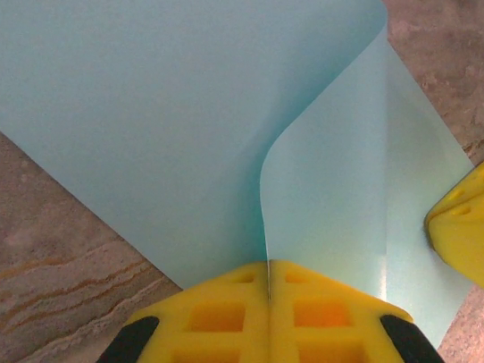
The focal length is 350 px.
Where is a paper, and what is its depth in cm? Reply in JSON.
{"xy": [146, 63], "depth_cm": 8.6}
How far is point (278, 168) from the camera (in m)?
0.099
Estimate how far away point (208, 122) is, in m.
0.092
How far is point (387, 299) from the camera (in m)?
0.114
